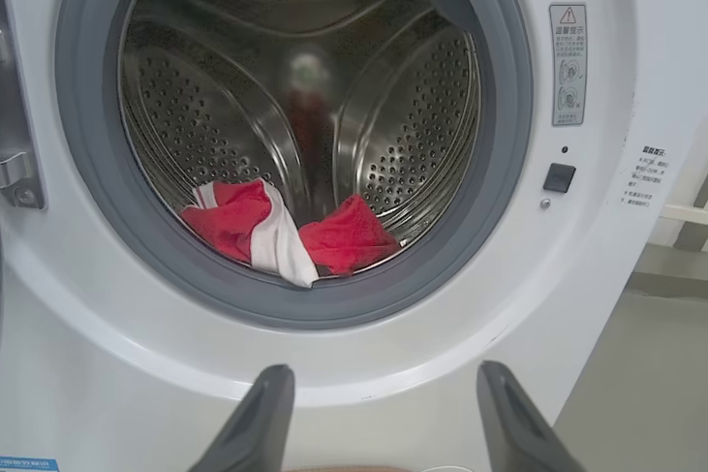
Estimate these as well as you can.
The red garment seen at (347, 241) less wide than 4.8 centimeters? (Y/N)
N
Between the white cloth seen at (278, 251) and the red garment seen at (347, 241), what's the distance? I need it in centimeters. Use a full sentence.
The estimated distance from the red garment seen at (347, 241) to the white cloth seen at (278, 251) is 6.5 centimeters.
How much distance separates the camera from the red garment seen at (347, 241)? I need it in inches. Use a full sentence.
In this image, the depth of the red garment seen at (347, 241) is roughly 18.1 inches.
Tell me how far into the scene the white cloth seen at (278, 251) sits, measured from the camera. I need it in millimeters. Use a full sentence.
The camera sees the white cloth seen at (278, 251) at a depth of 447 millimeters.
